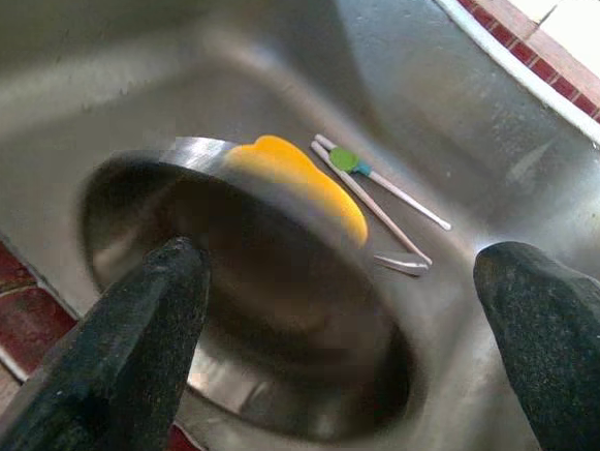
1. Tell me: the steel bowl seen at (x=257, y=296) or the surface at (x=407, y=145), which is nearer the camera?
The steel bowl seen at (x=257, y=296).
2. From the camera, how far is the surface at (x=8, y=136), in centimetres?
26.9 cm.
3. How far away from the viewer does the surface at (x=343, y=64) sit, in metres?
0.354 m.
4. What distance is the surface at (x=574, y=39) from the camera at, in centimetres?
33.1 cm.
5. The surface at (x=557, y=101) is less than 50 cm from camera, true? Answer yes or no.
Yes.
